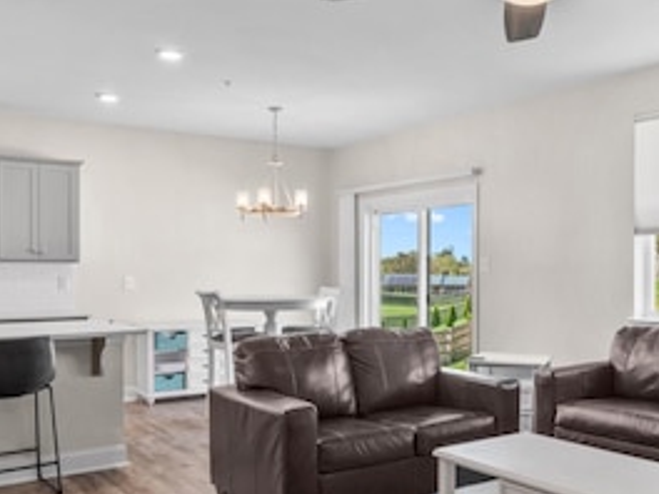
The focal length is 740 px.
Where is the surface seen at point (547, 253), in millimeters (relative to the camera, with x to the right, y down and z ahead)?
(1754, 51, 5698)

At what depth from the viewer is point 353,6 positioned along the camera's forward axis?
13.3 feet

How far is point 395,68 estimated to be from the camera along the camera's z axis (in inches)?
206

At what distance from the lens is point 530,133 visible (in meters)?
5.92

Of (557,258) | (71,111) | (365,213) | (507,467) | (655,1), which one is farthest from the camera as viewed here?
(365,213)

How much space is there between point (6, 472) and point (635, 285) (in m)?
4.20

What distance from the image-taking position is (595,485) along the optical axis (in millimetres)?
2549

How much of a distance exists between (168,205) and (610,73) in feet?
14.8

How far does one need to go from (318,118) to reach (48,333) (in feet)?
10.9

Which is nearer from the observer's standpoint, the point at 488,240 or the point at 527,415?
the point at 527,415

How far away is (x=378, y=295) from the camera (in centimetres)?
812

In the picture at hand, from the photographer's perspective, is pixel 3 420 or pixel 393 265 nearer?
pixel 3 420

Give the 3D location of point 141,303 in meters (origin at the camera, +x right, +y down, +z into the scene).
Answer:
(-1.80, 0.57, 7.59)

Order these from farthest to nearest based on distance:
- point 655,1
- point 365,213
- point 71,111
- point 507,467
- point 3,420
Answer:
point 365,213
point 71,111
point 3,420
point 655,1
point 507,467

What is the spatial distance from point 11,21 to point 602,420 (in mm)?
4074

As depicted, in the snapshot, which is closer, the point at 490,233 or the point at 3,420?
the point at 3,420

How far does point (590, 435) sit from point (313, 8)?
2.88 meters

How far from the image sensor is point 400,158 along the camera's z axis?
747cm

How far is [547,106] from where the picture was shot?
18.9 ft

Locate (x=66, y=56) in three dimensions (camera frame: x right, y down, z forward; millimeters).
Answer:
(-1673, -1233, 5209)

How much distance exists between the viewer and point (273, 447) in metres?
3.53

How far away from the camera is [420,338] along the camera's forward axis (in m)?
4.54

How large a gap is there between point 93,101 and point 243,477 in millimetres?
3882
